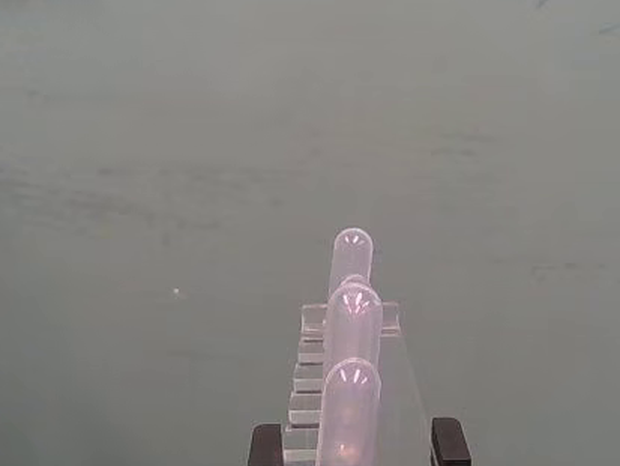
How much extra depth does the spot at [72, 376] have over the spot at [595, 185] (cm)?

Around 19.3 cm.

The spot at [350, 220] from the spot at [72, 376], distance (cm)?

Around 46.3 cm.

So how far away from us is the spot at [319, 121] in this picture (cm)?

Around 71.0 cm.

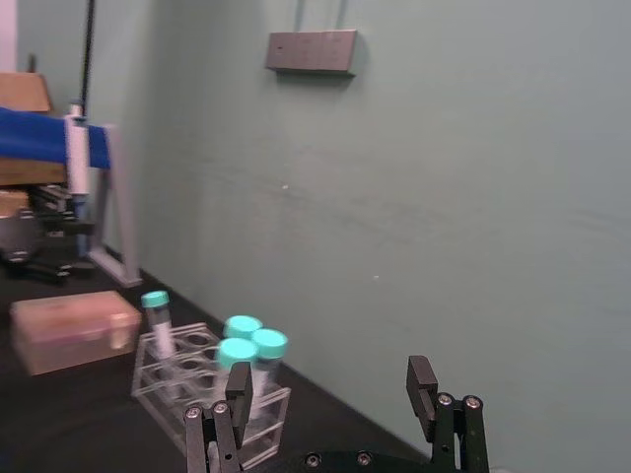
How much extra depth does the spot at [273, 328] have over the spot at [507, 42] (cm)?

Around 39.8 cm.

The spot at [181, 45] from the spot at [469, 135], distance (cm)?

Around 98.9 cm.

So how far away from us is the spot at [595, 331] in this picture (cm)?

Around 62.3 cm.

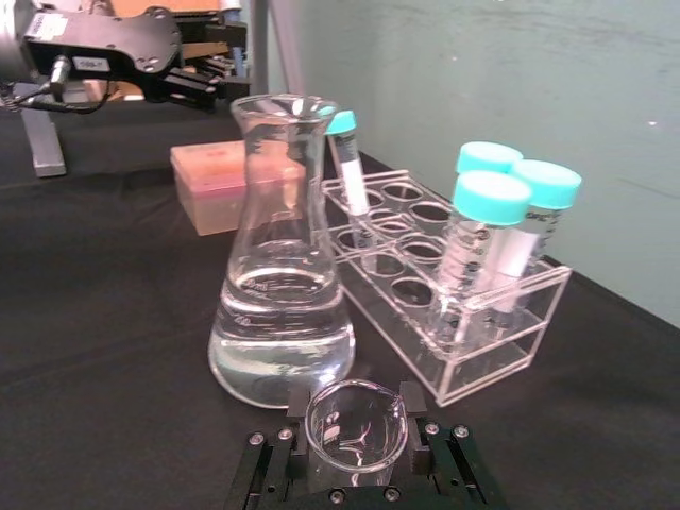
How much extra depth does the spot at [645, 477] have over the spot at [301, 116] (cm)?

Around 4.0 cm.

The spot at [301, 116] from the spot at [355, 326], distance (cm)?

Around 15.7 cm.

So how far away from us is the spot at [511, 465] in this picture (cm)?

Around 20.9 cm.

